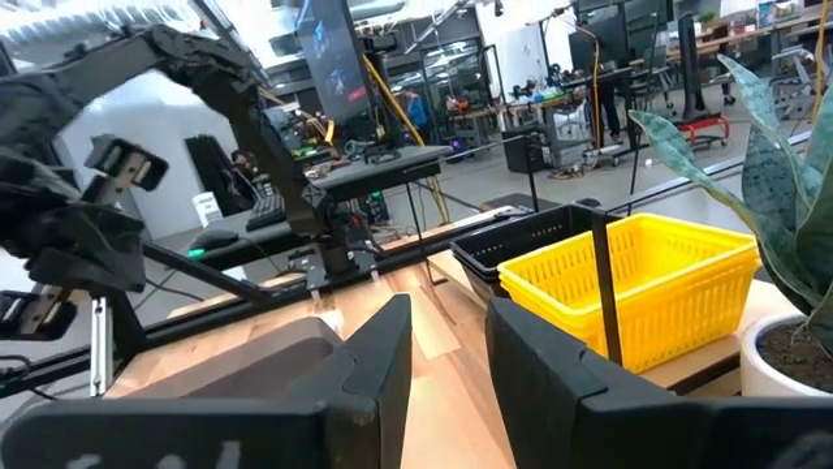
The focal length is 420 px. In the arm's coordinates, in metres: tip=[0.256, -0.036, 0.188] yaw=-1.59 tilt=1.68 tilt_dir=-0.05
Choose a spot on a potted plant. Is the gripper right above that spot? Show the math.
Potted plant: at (785, 207)
Spot straight below the gripper: below the image
Error right in the image ~ 0.192 m
Error up in the image ~ 0.128 m
Image right, in the arm's axes = (cos(yaw), sin(yaw)) = (cos(-1.59), sin(-1.59)) = (-0.019, -1.000)
Image up, in the arm's axes = (-sin(yaw), cos(yaw)) = (1.000, -0.019)
Move = error right * image right + error up * image up = 0.192 * (-0.019, -1.000) + 0.128 * (1.000, -0.019) = (0.124, -0.194) m
Target = tip + move = (0.256, -0.036) + (0.124, -0.194) = (0.380, -0.230) m
Length of the move = sqrt(0.124**2 + (-0.194)**2) = 0.230 m
Lined up (within 0.02 m)? 0.230 >= 0.02, so no
